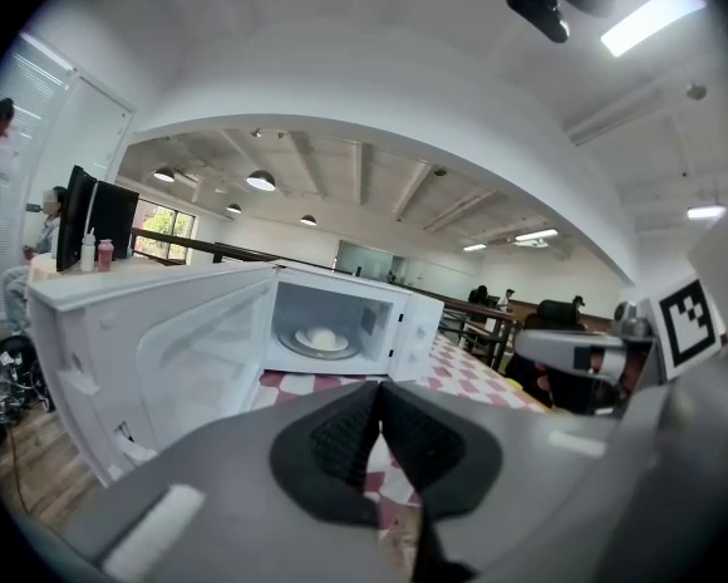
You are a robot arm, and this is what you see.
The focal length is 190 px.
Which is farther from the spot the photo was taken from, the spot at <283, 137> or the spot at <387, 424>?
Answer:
The spot at <283, 137>.
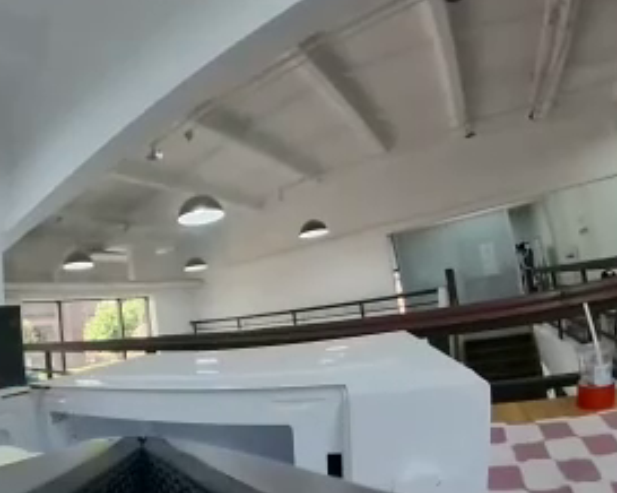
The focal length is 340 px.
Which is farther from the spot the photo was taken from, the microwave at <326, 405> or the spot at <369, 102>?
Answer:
The spot at <369, 102>.
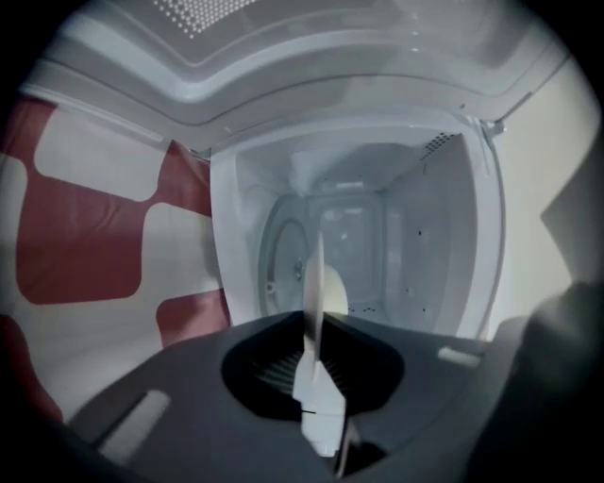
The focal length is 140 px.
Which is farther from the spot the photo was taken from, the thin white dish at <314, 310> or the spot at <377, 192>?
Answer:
The spot at <377, 192>.
